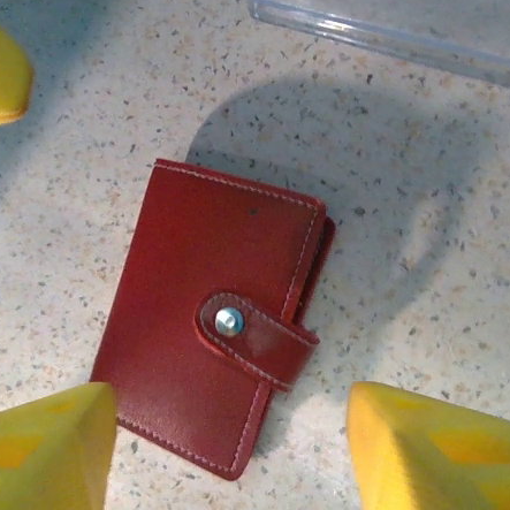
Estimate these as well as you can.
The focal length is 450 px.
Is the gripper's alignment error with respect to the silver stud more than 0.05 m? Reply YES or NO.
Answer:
NO
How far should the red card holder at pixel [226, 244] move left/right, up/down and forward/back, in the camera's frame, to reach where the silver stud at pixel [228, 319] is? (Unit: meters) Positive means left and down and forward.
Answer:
-0.001, 0.025, -0.013
